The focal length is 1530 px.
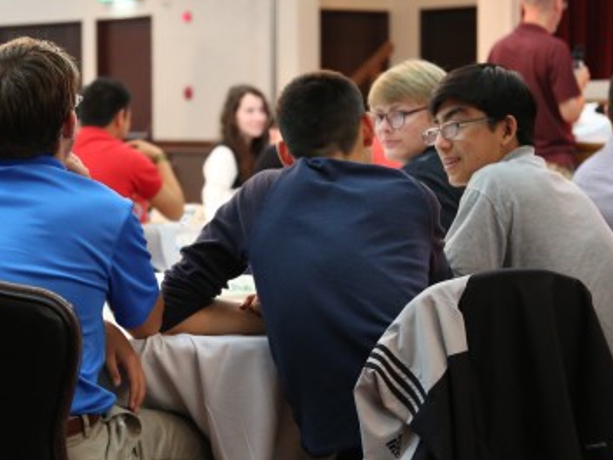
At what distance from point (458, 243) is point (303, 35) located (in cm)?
1052

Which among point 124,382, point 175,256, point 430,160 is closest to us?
point 124,382

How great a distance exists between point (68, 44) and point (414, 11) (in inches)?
148

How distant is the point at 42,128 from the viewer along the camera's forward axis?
9.02 ft

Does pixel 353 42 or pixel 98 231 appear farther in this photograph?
pixel 353 42

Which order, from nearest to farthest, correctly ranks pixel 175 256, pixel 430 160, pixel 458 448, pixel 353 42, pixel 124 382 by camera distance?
pixel 458 448 < pixel 124 382 < pixel 430 160 < pixel 175 256 < pixel 353 42

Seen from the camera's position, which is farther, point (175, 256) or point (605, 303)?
point (175, 256)

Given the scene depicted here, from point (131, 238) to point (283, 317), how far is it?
336 millimetres

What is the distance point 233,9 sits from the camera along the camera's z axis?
14.1 meters

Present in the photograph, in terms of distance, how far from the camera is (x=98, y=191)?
9.04 ft

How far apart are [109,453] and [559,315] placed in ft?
2.75

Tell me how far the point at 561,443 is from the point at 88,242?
892 mm

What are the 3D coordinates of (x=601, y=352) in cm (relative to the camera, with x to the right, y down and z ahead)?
(50, 21, 260)

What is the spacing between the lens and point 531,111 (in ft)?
11.2

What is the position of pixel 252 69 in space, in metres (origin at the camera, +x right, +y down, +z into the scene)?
(-0.50, -1.47, 13.97)

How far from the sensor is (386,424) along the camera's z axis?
2.62 meters

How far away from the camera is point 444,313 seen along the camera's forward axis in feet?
8.25

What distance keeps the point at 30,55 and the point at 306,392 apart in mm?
812

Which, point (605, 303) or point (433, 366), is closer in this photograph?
point (433, 366)

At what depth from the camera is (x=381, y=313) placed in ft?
9.42

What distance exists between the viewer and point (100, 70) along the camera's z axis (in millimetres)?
15384

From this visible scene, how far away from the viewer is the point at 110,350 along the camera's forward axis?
2.91 m

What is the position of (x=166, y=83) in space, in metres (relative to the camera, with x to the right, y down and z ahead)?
(-1.36, -1.42, 14.78)
